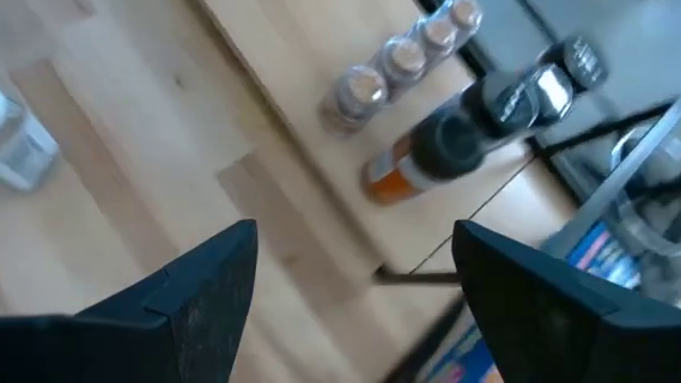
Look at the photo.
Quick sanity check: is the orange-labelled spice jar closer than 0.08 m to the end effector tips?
no

